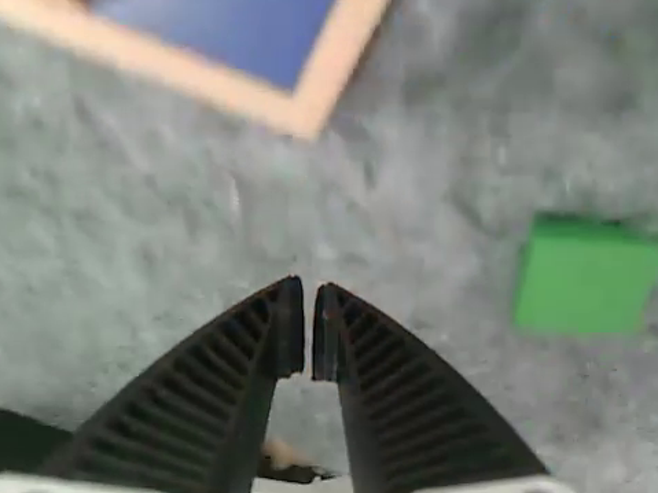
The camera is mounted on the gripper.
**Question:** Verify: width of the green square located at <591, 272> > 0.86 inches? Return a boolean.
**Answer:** True

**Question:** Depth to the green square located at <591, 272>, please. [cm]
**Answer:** Somewhere near 17.4 centimeters.

